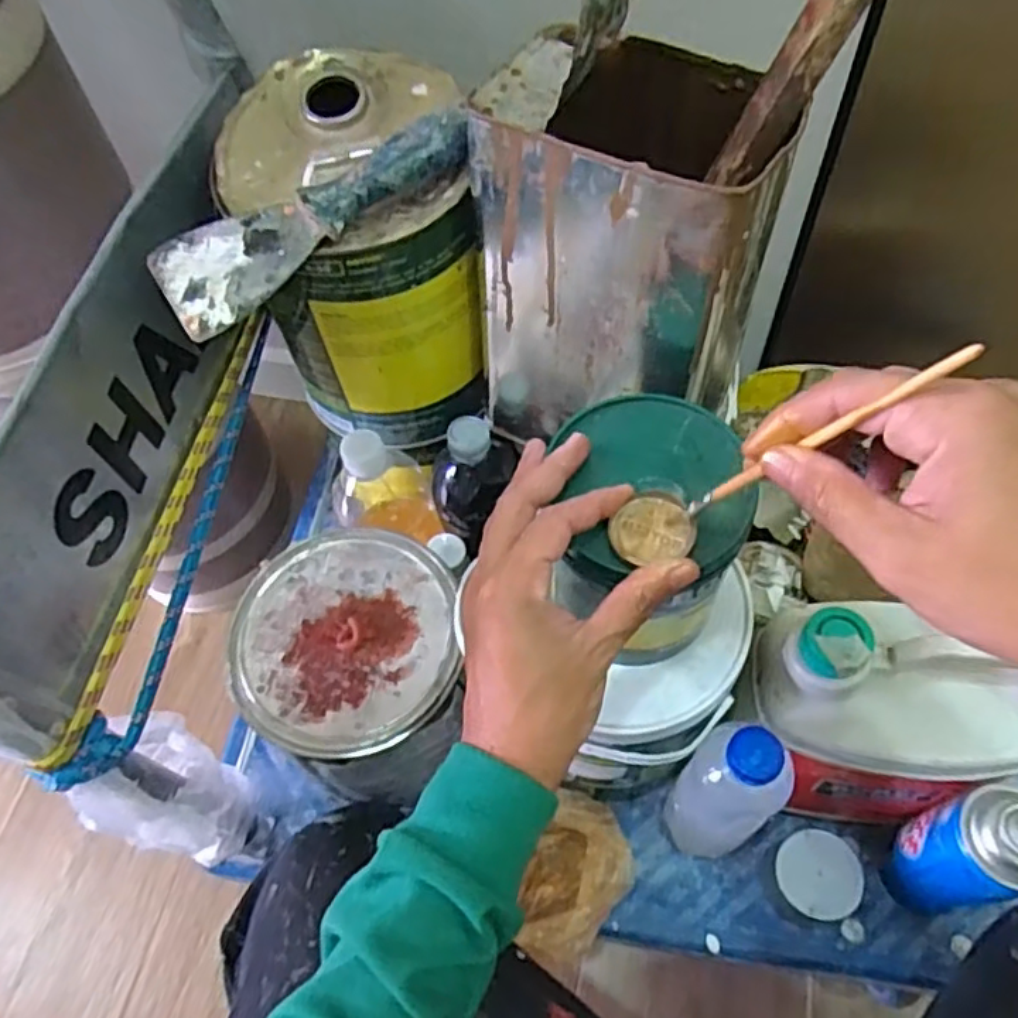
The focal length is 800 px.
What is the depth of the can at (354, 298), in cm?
54.2
